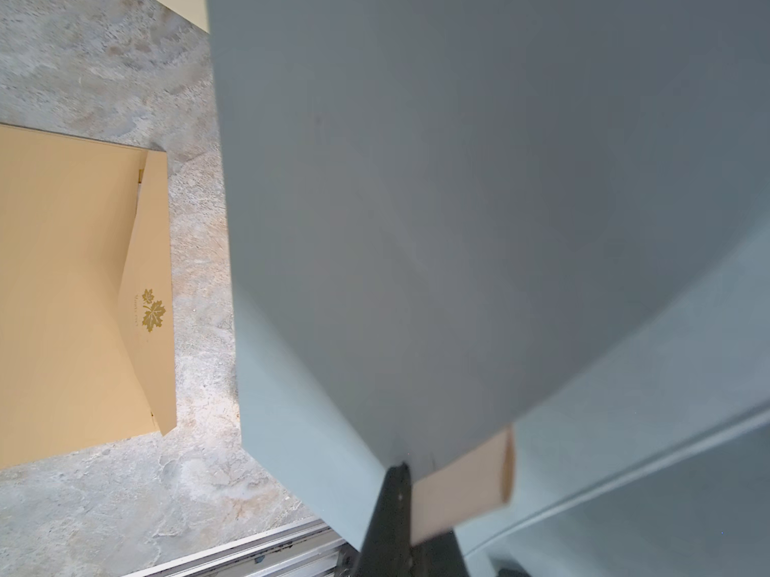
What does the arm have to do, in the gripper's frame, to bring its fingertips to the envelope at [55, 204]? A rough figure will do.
left 24 centimeters, up 3 centimeters, forward 17 centimeters

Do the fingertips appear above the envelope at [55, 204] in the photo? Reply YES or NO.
NO

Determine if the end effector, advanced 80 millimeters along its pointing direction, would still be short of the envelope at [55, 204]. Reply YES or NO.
YES

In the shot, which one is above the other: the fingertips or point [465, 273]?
point [465, 273]

